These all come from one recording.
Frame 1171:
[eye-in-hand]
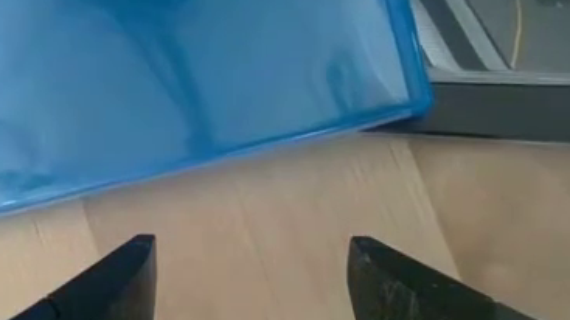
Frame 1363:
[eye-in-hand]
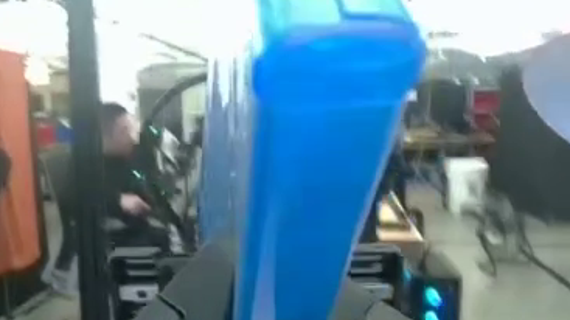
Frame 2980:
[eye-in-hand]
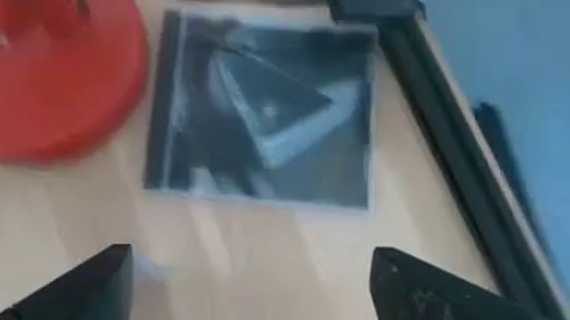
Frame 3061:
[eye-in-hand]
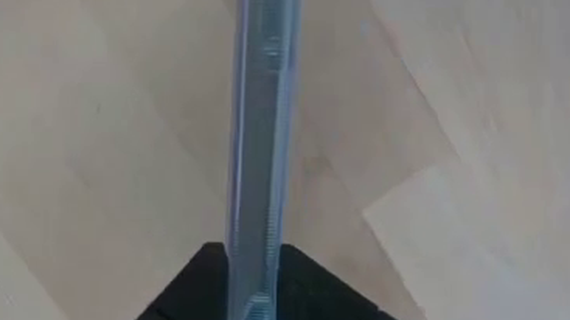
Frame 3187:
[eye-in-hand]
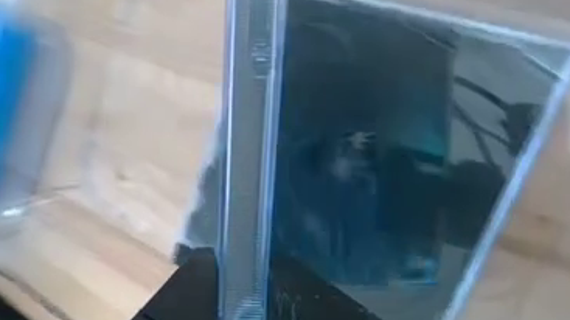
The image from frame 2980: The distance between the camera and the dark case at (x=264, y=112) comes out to 332 mm.
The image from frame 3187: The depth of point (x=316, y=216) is 229 mm.
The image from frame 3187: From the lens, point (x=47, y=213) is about 306 mm away.
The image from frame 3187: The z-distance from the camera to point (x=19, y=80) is 295 mm.
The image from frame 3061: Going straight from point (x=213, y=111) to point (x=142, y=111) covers 30 mm.
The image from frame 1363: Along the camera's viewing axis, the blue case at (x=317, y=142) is 56 mm out.
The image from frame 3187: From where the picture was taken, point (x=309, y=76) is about 230 mm away.
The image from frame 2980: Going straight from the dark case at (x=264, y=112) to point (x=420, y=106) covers 103 mm.
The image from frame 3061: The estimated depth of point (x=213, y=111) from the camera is 211 mm.
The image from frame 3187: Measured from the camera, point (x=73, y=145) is 294 mm away.
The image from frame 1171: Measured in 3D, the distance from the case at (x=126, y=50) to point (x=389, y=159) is 80 mm.
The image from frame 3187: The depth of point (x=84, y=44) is 286 mm.
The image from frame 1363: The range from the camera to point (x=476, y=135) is 4897 mm.
